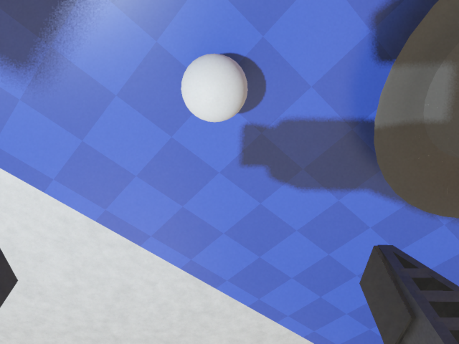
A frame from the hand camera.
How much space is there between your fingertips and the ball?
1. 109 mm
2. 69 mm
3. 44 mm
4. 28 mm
1.

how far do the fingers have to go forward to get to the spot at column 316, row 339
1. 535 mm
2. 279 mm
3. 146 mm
3.

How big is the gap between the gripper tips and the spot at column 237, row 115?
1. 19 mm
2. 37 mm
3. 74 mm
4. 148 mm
4.

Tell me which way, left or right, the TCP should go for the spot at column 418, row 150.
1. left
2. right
2.

